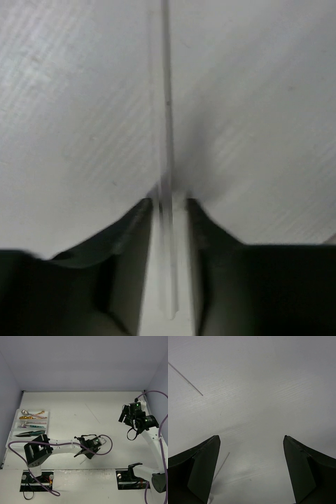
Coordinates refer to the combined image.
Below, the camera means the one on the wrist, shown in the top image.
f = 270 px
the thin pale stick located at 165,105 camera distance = 0.125 m
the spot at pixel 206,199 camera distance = 0.147 m
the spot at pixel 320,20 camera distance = 0.110 m
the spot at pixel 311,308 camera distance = 0.029 m
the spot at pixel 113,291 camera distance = 0.064 m
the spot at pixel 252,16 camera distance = 0.109 m
